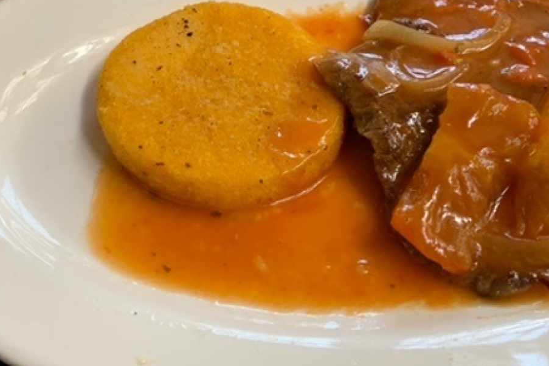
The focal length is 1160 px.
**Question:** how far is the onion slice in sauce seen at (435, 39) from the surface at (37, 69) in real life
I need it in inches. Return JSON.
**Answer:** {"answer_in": 6.1}

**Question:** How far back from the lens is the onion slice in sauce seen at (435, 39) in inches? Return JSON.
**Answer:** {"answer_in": 17.8}

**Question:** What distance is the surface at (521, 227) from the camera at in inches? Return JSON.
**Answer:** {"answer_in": 15.9}

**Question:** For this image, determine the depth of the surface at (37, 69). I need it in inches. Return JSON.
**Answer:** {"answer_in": 18.0}

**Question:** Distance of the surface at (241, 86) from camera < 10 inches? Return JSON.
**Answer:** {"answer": false}

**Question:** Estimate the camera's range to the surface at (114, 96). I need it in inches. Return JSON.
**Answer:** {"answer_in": 17.7}

